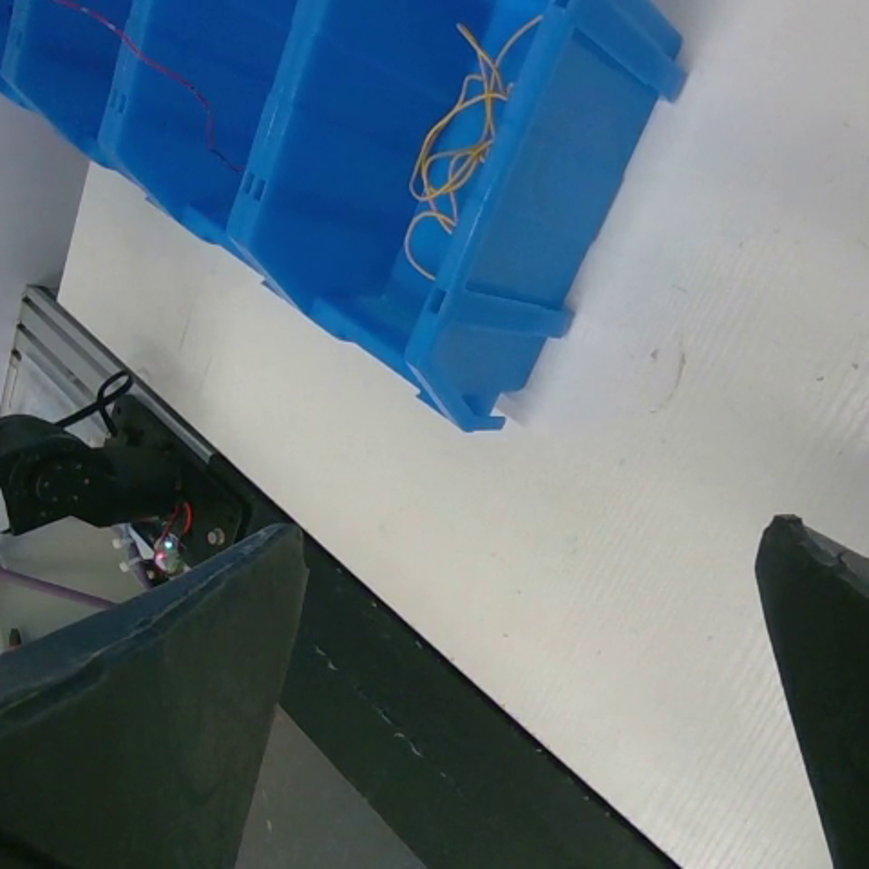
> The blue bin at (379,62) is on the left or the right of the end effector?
Left.
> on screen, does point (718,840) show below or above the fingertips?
Below.
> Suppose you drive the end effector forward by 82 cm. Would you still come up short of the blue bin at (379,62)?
No.
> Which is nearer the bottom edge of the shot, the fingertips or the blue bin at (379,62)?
The fingertips.
